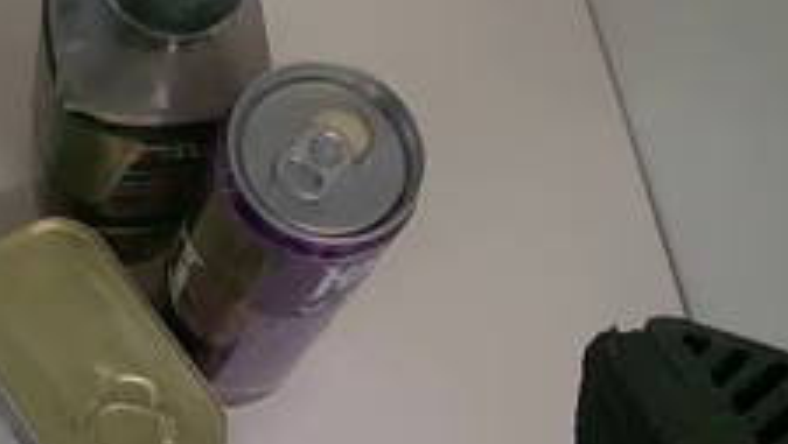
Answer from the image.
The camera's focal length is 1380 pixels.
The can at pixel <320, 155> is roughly five centimetres across.
